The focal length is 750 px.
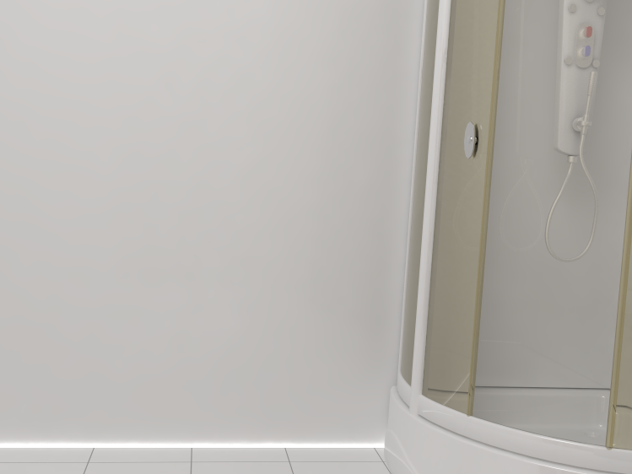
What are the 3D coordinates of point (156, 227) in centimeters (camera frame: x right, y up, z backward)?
(-55, 3, -261)

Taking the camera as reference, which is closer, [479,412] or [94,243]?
[94,243]

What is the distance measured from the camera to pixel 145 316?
262 centimetres

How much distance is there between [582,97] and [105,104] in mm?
1643

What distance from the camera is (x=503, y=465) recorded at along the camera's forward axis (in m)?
2.10

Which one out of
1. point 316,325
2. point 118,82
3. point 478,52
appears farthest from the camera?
point 316,325

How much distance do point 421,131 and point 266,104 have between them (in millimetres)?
553

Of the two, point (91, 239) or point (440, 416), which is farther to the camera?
point (91, 239)

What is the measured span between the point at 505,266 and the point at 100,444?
159 cm

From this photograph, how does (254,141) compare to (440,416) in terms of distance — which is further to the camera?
(254,141)

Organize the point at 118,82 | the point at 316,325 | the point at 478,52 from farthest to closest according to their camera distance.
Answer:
the point at 316,325 > the point at 118,82 > the point at 478,52

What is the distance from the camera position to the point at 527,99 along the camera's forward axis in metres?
2.75

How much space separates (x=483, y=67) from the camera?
2182 mm

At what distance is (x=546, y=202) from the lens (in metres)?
2.80

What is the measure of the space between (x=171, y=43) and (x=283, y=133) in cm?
49

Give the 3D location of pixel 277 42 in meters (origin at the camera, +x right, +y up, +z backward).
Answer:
(-0.14, 0.68, -2.62)

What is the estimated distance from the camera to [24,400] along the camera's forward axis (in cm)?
258

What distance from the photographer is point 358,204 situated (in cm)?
271

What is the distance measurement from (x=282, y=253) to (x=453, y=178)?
716 mm

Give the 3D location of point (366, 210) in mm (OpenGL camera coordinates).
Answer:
(185, 97, -2717)

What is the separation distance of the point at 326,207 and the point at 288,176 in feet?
0.58

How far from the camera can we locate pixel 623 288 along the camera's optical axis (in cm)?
195

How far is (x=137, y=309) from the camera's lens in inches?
103
